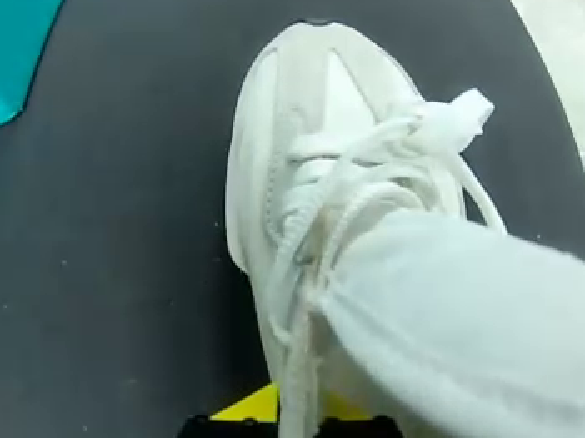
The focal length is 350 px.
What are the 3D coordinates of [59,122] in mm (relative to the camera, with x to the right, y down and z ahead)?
(-155, -70, 192)

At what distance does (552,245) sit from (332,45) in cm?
17.9

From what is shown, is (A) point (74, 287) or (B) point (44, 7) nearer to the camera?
(A) point (74, 287)

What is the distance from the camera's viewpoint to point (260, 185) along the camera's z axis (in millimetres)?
116

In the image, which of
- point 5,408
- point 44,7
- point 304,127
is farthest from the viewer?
point 44,7

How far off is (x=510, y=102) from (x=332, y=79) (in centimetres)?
15.7

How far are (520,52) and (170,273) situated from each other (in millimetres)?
303

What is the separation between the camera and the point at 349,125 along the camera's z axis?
0.398 ft

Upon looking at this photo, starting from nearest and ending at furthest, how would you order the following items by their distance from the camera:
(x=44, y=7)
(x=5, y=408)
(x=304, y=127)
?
(x=304, y=127) → (x=5, y=408) → (x=44, y=7)

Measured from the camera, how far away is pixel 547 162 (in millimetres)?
195

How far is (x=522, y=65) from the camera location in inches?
8.46

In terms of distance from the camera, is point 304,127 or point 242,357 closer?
point 304,127

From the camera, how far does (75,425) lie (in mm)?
148

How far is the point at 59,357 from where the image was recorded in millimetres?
158

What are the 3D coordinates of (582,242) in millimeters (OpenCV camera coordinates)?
(202, 9, 183)

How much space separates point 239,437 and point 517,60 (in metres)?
0.300

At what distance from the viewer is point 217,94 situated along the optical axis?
19.6 centimetres

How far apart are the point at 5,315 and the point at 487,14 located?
16.67 inches

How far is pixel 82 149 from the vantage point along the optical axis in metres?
0.187

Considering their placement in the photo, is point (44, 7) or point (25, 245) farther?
point (44, 7)

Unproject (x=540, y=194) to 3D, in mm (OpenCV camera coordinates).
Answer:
(162, -21, 189)

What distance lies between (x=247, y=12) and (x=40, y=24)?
17.3 centimetres

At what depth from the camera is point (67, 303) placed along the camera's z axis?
165 mm
